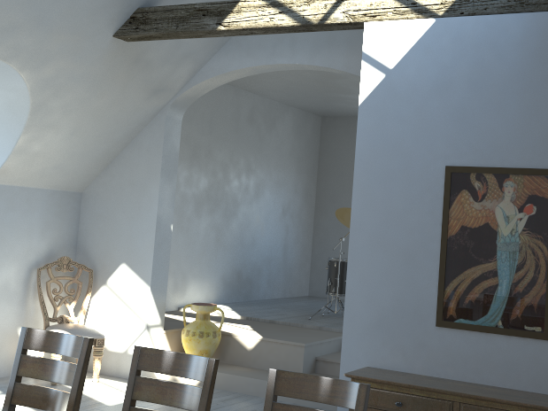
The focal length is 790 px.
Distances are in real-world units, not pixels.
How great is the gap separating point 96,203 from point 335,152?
17.4ft

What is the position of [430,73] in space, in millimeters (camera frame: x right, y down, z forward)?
(1053, -884, 5184)

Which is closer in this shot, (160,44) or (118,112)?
(160,44)

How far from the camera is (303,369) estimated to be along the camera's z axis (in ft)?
25.6

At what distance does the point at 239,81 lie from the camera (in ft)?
33.8

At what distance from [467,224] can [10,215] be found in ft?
15.2

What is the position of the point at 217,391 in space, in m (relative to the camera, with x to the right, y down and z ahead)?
(-0.53, 1.77, 7.62)

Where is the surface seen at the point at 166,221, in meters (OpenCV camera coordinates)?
(-1.07, 0.15, 8.08)

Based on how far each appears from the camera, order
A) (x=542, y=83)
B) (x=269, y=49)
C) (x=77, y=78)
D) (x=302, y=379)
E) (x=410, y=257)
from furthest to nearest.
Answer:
(x=269, y=49), (x=77, y=78), (x=410, y=257), (x=542, y=83), (x=302, y=379)

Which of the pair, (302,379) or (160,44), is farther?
(160,44)

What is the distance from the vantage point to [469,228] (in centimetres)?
498

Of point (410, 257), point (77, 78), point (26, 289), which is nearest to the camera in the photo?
point (410, 257)

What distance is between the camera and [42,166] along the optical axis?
7.71 meters

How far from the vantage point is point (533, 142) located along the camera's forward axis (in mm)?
4802

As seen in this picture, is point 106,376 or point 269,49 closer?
point 269,49

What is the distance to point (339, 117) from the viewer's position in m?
12.7

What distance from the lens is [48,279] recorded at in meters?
8.15

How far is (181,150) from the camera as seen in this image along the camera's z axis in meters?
9.85

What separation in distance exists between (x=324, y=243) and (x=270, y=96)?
2788mm

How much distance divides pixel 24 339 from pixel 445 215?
2623mm

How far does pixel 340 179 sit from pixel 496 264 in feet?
25.7

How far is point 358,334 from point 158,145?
3485mm

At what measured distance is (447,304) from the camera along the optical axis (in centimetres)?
503
